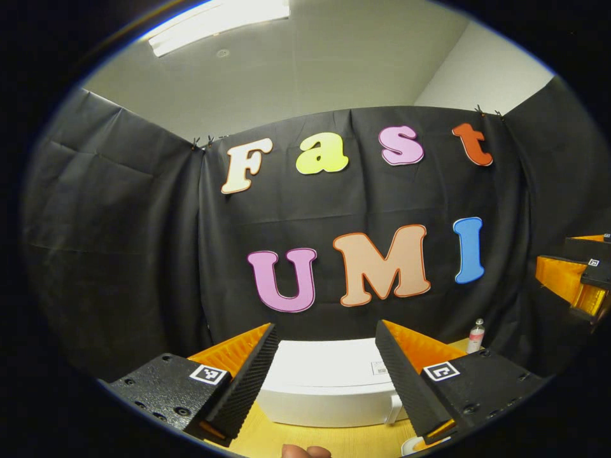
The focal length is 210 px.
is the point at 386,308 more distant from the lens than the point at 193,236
Nope
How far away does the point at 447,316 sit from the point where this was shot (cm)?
58.0
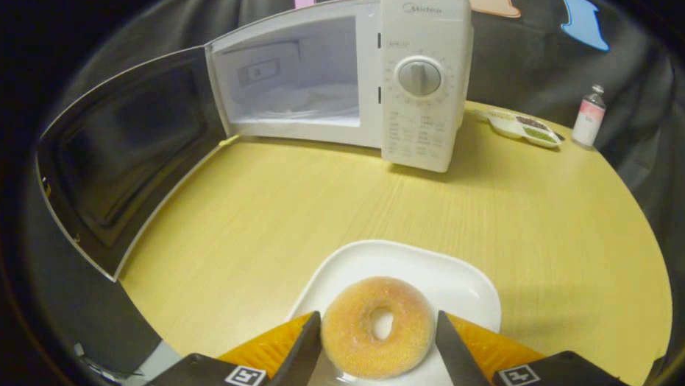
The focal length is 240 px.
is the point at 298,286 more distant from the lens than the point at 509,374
Yep
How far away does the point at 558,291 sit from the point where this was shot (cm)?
12.1
